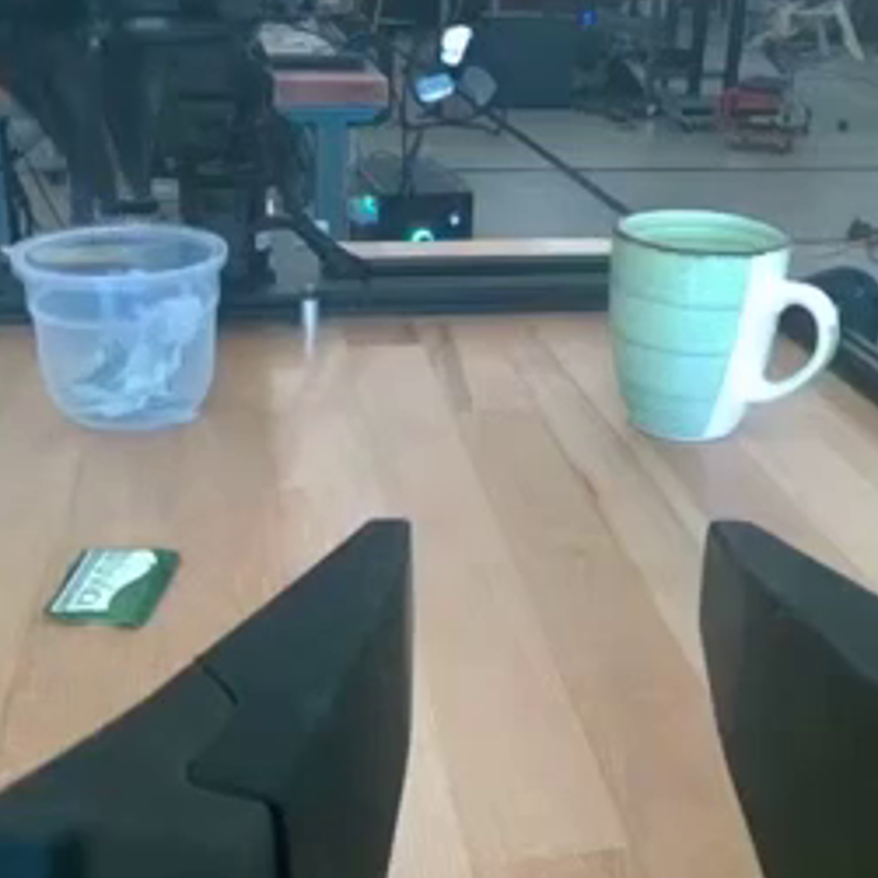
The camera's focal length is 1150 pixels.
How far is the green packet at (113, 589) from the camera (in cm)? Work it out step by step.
Actual size ≈ 4.0 cm
Edge pixels: (57, 589), (162, 589)
Size in pixels = 162 - 57 = 105 px
Distance from the camera = focal length · actual size / size in pixels = 1150 · 4.0 / 105 = 43.8 cm
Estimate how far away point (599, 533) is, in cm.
49.9
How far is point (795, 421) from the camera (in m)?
0.623
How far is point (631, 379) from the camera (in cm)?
59.6
